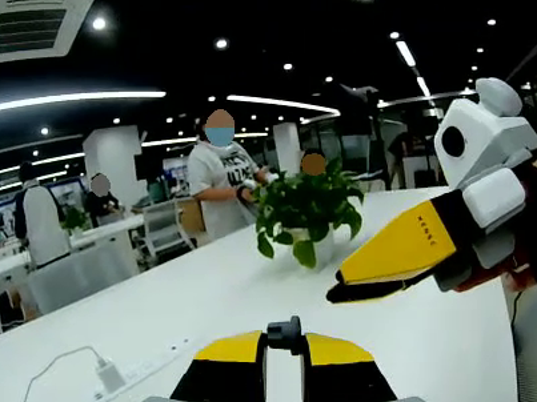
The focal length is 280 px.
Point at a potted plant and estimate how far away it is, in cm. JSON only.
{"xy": [304, 206], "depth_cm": 76.8}
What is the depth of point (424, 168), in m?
4.04
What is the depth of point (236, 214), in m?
1.70
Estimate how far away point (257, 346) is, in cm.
9.8
